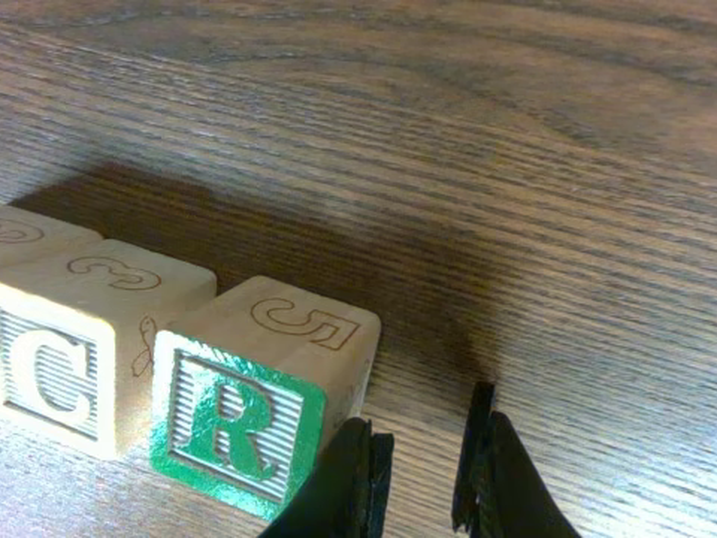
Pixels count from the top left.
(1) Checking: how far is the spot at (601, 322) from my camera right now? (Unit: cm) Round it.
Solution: Approximately 9 cm
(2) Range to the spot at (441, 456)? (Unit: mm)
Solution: Approximately 104 mm
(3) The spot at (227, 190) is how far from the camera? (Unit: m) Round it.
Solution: Approximately 0.10 m
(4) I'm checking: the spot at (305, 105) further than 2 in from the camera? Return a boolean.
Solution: True
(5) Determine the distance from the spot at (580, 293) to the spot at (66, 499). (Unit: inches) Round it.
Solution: Approximately 6 in
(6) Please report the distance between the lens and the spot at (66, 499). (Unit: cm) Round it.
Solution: Approximately 15 cm
